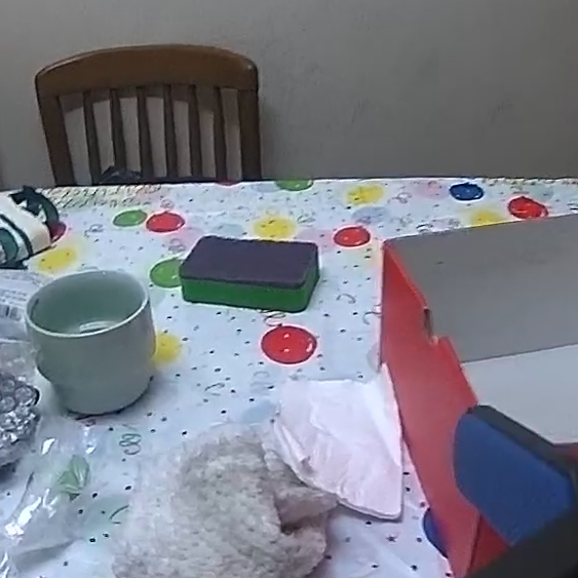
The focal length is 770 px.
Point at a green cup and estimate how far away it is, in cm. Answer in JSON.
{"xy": [90, 340], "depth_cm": 46.1}
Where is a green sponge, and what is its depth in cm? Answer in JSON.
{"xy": [249, 270], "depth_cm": 60.7}
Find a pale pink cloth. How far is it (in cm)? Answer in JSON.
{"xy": [345, 437], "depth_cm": 44.2}
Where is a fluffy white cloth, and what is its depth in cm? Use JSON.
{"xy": [217, 530], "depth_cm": 35.1}
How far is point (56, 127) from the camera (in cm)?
144.4
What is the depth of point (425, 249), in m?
0.468
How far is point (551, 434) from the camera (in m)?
0.426
